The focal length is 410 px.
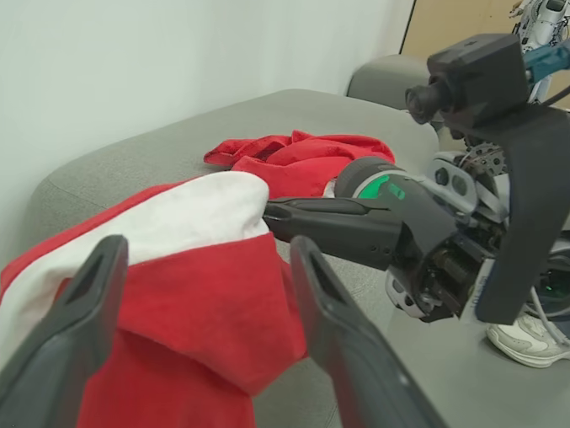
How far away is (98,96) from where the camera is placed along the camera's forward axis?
697 millimetres

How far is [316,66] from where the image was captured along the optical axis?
176.6 cm

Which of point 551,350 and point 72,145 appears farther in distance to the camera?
point 551,350

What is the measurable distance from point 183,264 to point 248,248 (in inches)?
0.98

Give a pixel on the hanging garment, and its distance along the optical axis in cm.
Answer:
[186,309], 13.1 cm

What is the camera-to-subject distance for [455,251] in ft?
0.67

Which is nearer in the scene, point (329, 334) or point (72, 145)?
point (329, 334)

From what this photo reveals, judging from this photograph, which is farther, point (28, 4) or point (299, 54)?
point (299, 54)

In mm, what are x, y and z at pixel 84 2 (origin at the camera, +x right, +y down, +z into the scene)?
(-314, -338, 606)

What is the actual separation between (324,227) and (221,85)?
38.56 inches

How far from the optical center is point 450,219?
0.673 feet

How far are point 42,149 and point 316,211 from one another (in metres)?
0.59

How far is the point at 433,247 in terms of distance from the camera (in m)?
0.20

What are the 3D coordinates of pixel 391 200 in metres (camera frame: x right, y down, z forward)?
(0.056, -0.007, 0.231)

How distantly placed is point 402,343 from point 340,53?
150.5 centimetres

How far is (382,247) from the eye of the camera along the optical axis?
21.4 centimetres

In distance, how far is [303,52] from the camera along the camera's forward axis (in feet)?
5.19

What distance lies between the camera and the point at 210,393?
5.57 inches
